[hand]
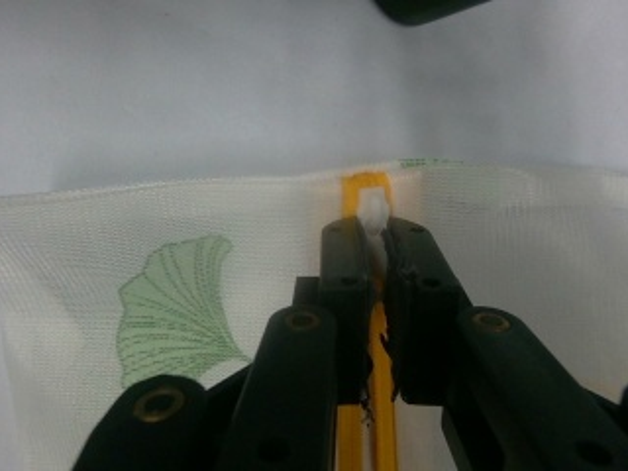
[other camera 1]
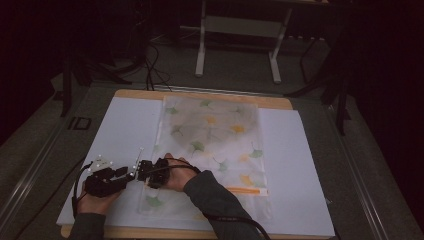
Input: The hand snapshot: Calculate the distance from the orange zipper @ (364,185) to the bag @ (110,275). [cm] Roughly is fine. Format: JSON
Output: {"answer_cm": 7}
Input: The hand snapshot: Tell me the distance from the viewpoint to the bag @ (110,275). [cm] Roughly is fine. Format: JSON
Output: {"answer_cm": 11}
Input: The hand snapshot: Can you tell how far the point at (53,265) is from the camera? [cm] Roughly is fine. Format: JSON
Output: {"answer_cm": 11}
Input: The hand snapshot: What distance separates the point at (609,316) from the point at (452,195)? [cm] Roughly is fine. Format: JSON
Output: {"answer_cm": 6}
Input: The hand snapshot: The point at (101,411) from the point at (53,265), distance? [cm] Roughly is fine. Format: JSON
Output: {"answer_cm": 4}
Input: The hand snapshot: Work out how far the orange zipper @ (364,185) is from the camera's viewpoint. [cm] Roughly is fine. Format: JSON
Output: {"answer_cm": 11}
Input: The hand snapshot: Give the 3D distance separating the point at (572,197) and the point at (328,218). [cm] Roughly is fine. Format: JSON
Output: {"answer_cm": 7}
